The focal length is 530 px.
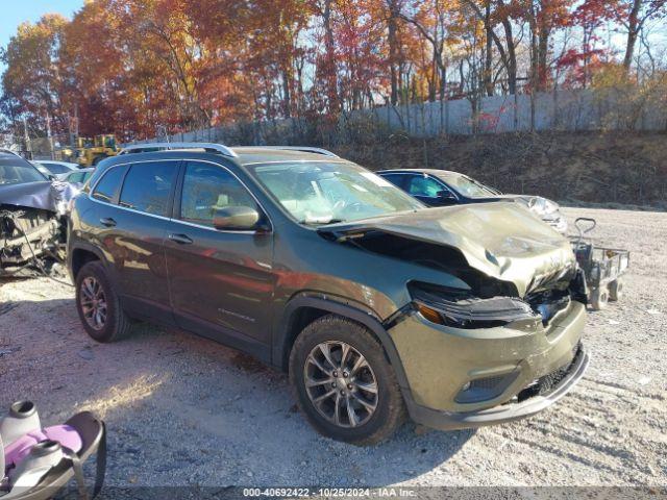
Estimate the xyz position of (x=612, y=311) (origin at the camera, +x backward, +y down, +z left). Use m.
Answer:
(-5.94, 0.69, -3.10)

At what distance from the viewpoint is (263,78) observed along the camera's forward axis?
27312mm

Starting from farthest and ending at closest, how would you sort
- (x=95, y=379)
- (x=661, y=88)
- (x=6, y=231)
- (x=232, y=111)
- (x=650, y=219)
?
(x=232, y=111), (x=661, y=88), (x=650, y=219), (x=6, y=231), (x=95, y=379)

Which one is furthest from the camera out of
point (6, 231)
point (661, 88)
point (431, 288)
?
point (661, 88)

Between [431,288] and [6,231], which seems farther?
[6,231]

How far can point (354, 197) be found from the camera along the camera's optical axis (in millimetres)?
4203

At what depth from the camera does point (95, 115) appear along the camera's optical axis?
4441 cm

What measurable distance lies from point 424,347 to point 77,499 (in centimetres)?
205

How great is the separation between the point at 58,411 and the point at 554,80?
23574mm

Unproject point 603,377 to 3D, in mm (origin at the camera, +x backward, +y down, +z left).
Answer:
(-4234, 1013, -2145)

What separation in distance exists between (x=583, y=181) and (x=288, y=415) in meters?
18.3

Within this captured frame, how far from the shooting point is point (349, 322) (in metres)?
3.20

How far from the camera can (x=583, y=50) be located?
2189cm

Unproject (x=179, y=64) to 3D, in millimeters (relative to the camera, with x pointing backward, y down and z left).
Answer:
(-32781, -11425, 9441)

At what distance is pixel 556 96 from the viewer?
22484mm

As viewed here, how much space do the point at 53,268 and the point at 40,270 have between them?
0.70 feet

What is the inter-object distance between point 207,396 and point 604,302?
4564mm

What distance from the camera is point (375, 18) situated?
23.5m

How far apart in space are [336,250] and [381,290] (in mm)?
434

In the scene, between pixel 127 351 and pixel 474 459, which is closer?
pixel 474 459

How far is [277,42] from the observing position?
2594 centimetres

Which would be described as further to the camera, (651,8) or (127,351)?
(651,8)

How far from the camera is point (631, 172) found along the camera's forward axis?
18.7 metres
